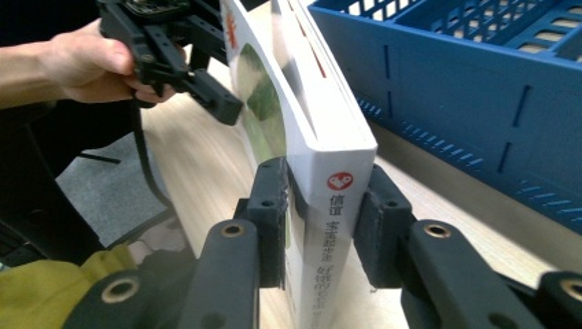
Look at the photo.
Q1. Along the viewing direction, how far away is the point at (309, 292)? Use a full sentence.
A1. The estimated depth of the point at (309, 292) from the camera is 0.110 m.

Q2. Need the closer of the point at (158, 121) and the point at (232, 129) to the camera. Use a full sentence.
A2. Of the point at (232, 129) and the point at (158, 121), the one nearer the lens is the point at (232, 129).

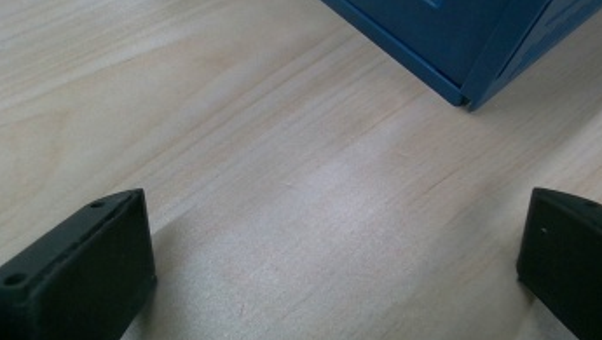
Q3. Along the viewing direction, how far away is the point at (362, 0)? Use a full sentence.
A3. The estimated depth of the point at (362, 0) from the camera is 0.128 m.

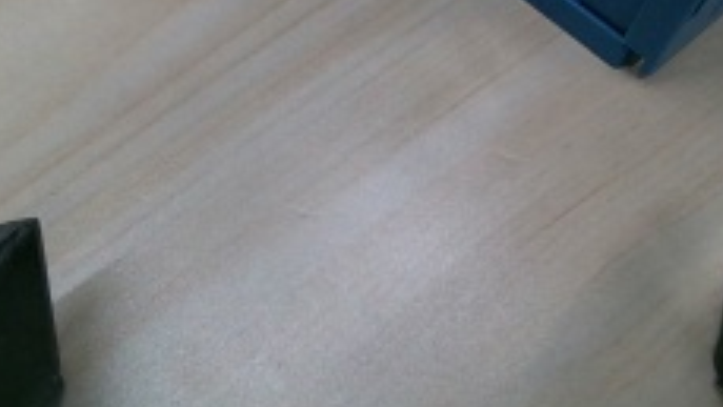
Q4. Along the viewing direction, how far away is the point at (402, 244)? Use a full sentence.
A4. The estimated depth of the point at (402, 244) from the camera is 0.107 m.

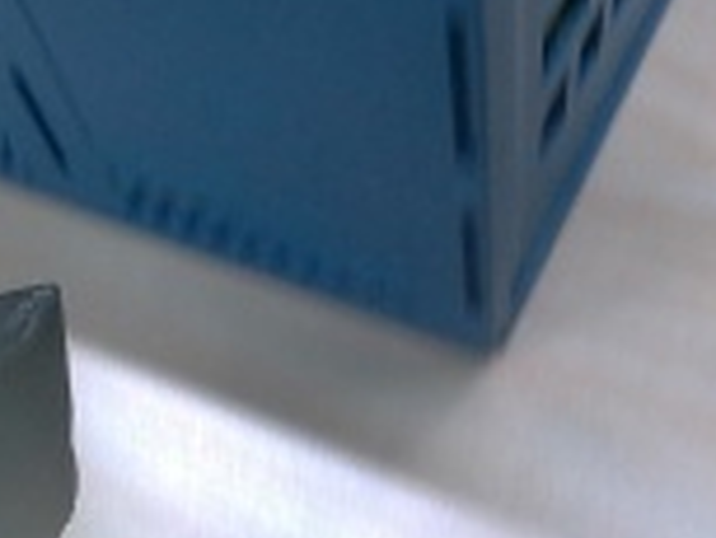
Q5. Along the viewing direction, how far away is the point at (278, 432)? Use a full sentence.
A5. The estimated depth of the point at (278, 432) from the camera is 0.175 m.

